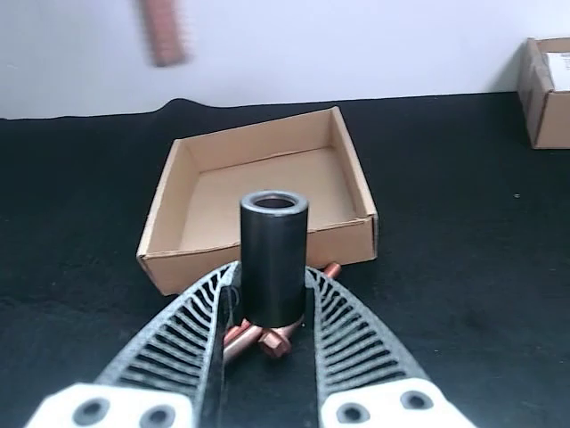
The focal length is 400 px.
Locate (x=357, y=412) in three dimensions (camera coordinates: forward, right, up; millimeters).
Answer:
(76, 14, -38)

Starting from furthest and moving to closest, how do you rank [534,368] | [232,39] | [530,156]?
[232,39]
[530,156]
[534,368]

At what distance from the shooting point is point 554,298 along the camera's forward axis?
8.92 inches

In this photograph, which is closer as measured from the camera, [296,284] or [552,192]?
[296,284]

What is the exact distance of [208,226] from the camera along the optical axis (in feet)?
1.09

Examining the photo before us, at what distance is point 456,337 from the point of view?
224 mm

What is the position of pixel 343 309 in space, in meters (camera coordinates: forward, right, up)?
(0.109, 0.017, -0.027)

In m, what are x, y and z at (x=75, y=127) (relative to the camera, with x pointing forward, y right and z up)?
(0.547, -0.276, 0.107)

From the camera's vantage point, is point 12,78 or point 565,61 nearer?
point 565,61

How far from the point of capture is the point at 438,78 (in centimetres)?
41.6

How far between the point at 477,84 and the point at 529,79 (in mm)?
65

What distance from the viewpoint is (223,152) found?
38.3cm

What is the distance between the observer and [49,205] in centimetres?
41.2

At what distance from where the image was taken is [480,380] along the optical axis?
20.5 centimetres

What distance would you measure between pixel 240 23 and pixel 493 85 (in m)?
0.27

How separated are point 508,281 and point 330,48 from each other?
0.955ft

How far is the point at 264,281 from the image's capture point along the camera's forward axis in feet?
0.39

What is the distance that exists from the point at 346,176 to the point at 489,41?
20.2 cm

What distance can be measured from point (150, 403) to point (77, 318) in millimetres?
257

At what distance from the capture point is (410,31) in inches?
15.55

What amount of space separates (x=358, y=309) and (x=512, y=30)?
1.238ft

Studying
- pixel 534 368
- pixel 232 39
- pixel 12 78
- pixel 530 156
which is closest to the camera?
pixel 534 368

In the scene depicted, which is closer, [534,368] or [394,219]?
[534,368]
